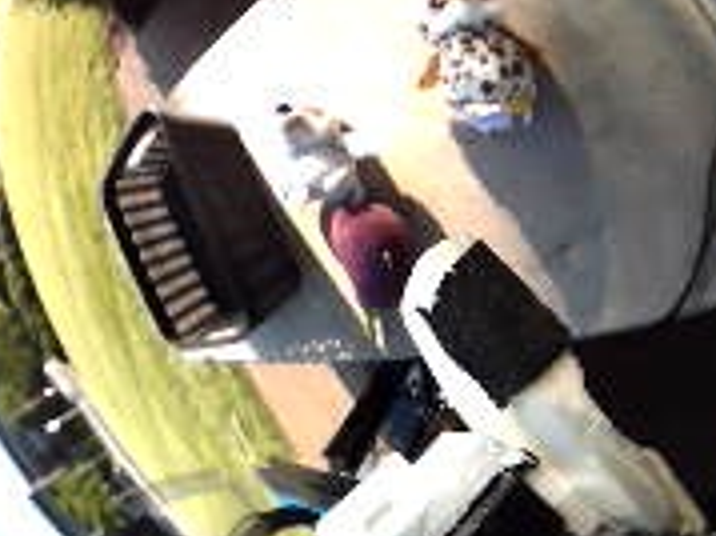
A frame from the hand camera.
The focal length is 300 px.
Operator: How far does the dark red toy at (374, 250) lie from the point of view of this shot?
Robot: Maybe 33.0 centimetres.
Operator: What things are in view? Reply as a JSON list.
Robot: ["pale table", "dark basket", "spotted toy", "small whitish toy", "dark red rounded object", "black and white gripper", "grass"]
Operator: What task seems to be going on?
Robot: The gripper seems to be picking up small toys from a table, perhaps to put them in the basket.
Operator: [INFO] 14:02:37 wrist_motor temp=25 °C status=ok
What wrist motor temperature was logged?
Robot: 25 °C
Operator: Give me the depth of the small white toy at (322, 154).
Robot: Looks like 33.3 centimetres.
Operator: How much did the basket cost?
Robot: Can't tell from the photo.
